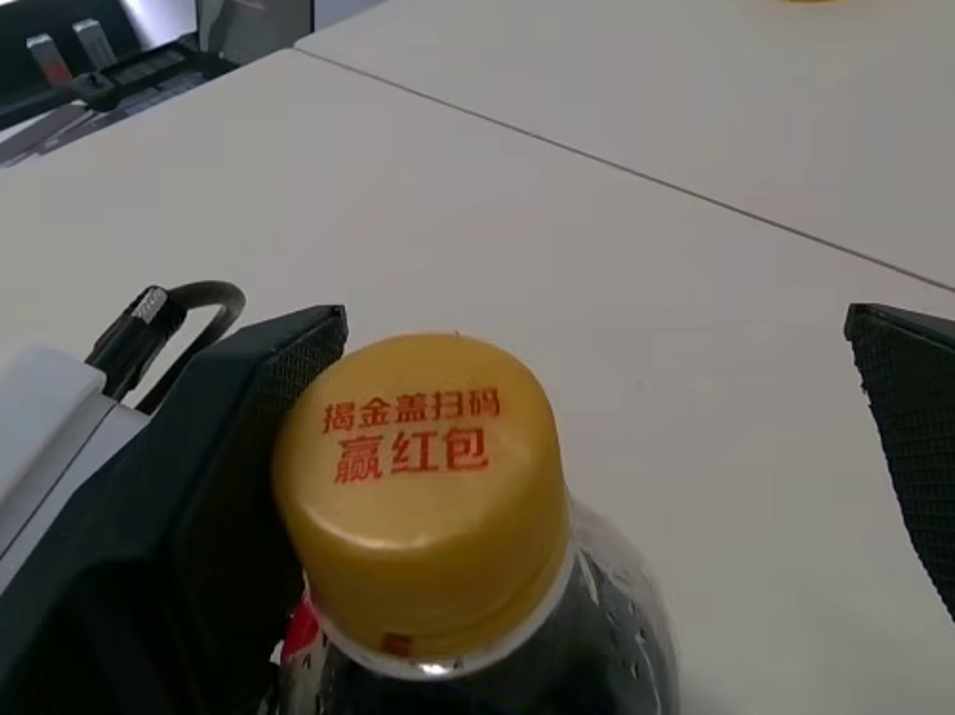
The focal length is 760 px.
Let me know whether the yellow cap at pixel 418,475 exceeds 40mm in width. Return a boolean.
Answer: false
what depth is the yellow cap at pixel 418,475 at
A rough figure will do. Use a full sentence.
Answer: In camera coordinates, the yellow cap at pixel 418,475 has a depth of 70mm.
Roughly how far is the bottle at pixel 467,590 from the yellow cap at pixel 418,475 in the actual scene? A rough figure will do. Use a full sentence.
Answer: The bottle at pixel 467,590 and the yellow cap at pixel 418,475 sit about 11mm from each other.
